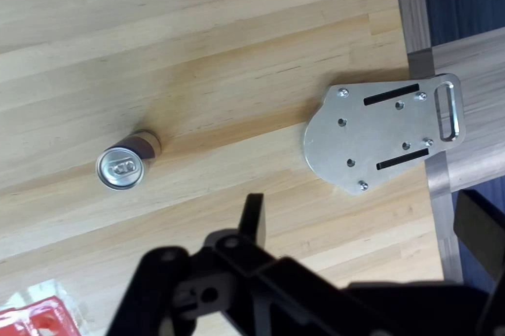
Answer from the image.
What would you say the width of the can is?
5.1 cm

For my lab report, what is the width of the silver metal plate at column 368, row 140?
16.4 cm

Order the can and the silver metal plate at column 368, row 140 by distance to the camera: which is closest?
The can

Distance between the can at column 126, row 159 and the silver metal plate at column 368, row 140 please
35.9 cm

